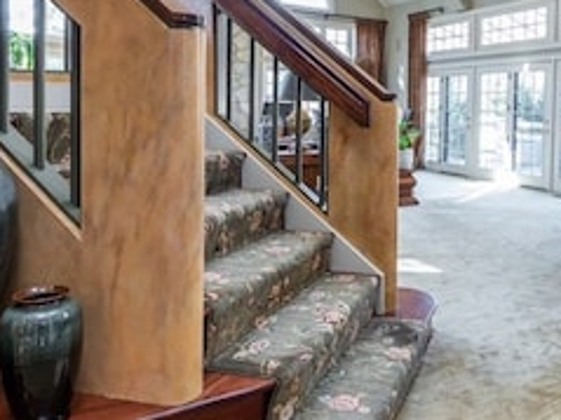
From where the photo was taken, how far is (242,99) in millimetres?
7597

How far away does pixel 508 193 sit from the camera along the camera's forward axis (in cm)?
721

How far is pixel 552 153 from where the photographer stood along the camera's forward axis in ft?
23.4

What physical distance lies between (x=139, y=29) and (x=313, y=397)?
48.2 inches

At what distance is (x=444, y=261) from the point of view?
4178 mm

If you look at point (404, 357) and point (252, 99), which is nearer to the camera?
point (404, 357)

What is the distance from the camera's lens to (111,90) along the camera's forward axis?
1.69 m

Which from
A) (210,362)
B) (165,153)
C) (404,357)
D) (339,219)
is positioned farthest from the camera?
(339,219)

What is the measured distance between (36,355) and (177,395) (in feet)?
1.14

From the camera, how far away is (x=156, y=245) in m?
1.67

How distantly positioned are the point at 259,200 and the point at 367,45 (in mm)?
8285

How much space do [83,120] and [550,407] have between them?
1832 millimetres

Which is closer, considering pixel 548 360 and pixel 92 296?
pixel 92 296

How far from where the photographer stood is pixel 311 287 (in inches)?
99.7

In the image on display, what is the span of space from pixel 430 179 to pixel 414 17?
2.86 metres

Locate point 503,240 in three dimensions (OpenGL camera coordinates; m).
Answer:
(1.85, -0.26, -4.73)

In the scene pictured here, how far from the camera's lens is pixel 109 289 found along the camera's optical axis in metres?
1.77

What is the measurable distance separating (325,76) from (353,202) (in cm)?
60

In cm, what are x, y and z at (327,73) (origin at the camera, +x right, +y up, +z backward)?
(21, 59, -254)

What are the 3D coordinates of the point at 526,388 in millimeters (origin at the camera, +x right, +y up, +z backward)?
(974, -696, -2298)

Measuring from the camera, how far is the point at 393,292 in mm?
2719

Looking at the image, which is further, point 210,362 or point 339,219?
point 339,219

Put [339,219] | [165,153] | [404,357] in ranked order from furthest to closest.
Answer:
1. [339,219]
2. [404,357]
3. [165,153]
